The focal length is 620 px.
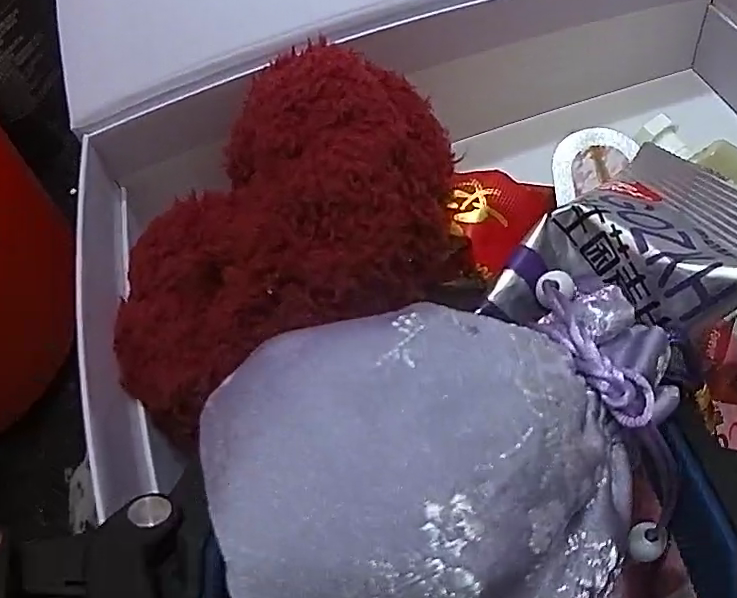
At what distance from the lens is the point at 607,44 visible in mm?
185

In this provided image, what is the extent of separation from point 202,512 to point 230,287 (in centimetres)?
5.4

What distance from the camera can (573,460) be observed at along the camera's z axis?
3.02 inches

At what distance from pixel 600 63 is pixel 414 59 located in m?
0.071

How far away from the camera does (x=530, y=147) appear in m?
0.198

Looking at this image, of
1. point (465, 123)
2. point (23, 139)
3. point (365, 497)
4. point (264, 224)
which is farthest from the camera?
point (23, 139)

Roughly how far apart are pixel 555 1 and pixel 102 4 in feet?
0.459

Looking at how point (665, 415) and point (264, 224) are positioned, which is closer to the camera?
point (665, 415)

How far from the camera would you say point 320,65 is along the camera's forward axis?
0.455 ft

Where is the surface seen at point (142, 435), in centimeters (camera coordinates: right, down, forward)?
(-5.2, 3.2, 13.2)

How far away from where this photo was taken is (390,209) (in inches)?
4.92

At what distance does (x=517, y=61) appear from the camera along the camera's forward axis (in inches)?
7.15

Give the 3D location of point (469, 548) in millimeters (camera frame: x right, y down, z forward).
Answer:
(11, 29, 66)

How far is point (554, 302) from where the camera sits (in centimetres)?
10.4

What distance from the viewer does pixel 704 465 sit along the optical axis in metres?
0.082

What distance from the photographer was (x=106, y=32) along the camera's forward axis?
0.158 meters

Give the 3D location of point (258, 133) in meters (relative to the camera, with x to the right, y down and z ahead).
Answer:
(-0.026, -0.038, 0.139)

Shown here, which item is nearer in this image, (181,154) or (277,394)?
(277,394)

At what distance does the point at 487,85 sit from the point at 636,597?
156mm

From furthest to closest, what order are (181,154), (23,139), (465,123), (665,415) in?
(23,139), (465,123), (181,154), (665,415)

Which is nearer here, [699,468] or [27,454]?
[699,468]

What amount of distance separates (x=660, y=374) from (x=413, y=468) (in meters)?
0.048

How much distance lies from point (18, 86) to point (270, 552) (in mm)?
222
